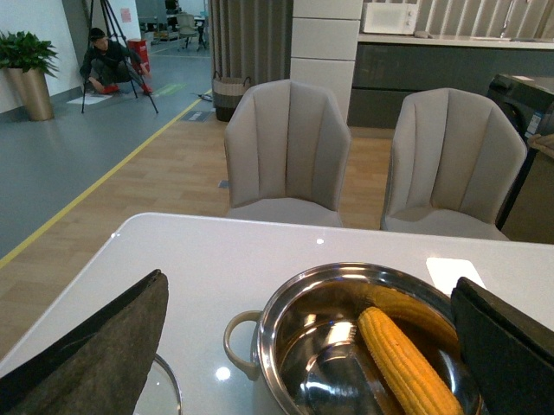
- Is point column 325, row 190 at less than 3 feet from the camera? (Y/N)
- N
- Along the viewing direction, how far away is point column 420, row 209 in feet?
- around 4.7 feet
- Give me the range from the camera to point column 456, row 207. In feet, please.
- around 4.6 feet
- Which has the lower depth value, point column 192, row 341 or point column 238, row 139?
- point column 192, row 341
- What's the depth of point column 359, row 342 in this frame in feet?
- around 1.5 feet
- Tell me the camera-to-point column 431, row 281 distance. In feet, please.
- around 2.1 feet
